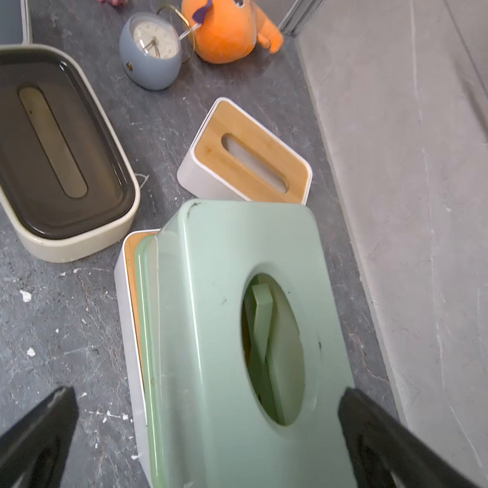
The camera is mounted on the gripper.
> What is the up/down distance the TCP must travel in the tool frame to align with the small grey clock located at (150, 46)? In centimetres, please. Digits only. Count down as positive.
-14.7
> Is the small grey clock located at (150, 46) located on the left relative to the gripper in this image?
yes
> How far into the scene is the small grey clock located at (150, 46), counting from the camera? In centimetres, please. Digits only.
37.2
